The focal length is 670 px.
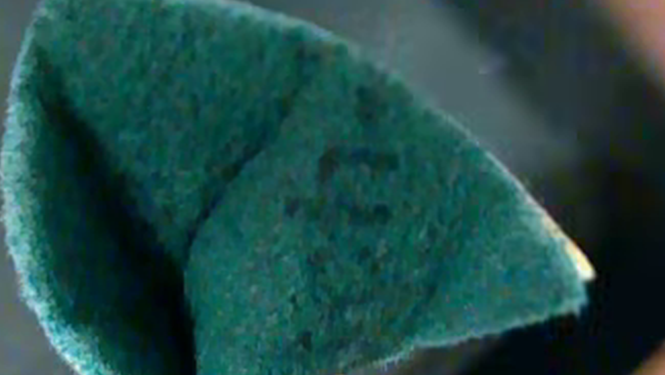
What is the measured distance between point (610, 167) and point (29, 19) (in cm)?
15.2

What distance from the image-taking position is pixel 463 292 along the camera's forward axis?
0.243 ft

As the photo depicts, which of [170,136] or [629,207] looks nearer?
[170,136]

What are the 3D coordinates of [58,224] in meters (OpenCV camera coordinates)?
(-0.031, 0.004, 0.071)

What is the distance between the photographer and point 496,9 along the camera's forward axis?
17.1cm

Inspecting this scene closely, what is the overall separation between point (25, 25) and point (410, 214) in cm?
12.8

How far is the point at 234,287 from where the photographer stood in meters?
0.075

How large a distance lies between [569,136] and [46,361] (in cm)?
14.7

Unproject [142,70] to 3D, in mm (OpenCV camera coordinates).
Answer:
(-22, -14, 75)

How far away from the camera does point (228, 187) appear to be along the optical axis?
0.257 feet

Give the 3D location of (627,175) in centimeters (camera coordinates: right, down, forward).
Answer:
(7.1, -0.3, 17.8)

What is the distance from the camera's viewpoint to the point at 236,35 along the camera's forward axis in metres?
0.076

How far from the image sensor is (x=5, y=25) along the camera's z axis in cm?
15.7

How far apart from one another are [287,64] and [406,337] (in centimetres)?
3.3

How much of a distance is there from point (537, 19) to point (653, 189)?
50 mm

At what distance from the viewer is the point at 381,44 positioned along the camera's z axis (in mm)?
180

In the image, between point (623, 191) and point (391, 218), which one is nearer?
point (391, 218)

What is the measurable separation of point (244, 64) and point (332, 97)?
0.011 meters

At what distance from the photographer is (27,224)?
2.69 inches

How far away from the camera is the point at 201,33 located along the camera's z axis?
7.6cm

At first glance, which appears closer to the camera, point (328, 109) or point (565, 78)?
point (328, 109)
